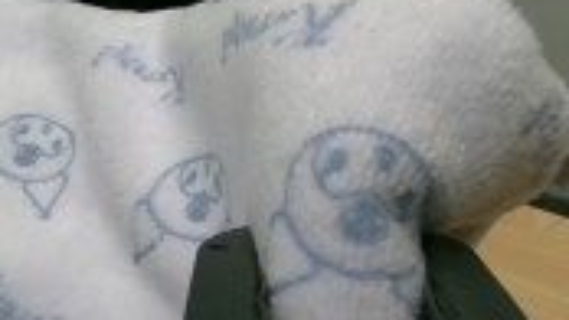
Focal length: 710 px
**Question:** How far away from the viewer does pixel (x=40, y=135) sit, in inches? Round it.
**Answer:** 6 in

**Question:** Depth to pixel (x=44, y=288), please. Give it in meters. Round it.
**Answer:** 0.11 m

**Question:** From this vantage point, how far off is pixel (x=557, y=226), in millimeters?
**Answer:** 463 mm

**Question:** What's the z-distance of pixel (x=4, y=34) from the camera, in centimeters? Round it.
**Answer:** 16 cm

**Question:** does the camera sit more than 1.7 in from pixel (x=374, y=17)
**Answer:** Yes

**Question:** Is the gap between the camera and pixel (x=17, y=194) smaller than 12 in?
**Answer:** Yes

